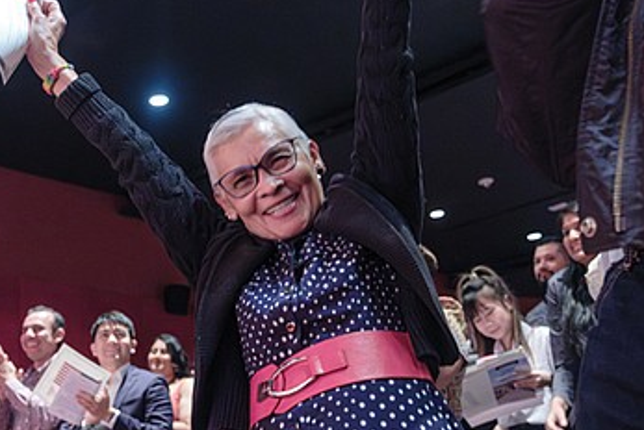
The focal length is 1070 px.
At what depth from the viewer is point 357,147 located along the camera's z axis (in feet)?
5.04

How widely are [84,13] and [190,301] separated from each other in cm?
368

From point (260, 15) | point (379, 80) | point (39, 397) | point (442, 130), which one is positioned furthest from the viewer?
point (442, 130)

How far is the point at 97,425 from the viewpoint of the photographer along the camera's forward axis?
341 centimetres

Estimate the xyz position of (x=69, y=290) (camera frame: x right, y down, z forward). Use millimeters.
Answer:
(-2038, 607, 8578)

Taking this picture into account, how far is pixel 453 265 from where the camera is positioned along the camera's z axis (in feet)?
40.0

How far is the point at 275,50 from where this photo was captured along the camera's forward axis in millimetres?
6650

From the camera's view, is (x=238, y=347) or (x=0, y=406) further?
(x=0, y=406)

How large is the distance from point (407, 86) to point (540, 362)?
270cm

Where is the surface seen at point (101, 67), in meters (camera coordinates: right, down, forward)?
(-1.42, -0.95, 6.83)

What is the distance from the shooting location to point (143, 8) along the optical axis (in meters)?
6.10

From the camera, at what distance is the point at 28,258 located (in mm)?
8469

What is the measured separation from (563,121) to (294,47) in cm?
582

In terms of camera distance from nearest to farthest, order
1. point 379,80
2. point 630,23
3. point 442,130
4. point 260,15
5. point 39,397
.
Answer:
point 630,23 → point 379,80 → point 39,397 → point 260,15 → point 442,130

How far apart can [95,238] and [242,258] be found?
25.2 feet

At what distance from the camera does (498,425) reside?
3.77 metres

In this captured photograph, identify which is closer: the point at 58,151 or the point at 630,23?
the point at 630,23

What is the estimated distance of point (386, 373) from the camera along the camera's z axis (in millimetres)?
1356

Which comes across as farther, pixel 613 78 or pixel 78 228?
pixel 78 228

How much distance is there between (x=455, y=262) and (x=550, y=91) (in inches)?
445

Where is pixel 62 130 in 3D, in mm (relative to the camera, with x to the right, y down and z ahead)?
(-1900, -617, 7744)

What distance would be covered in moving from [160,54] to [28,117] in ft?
4.68

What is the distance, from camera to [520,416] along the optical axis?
3687mm
